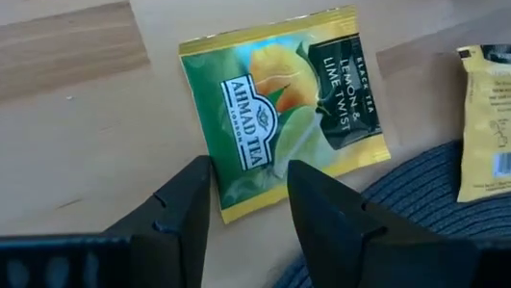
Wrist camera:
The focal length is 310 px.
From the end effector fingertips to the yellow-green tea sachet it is 2.2 cm.
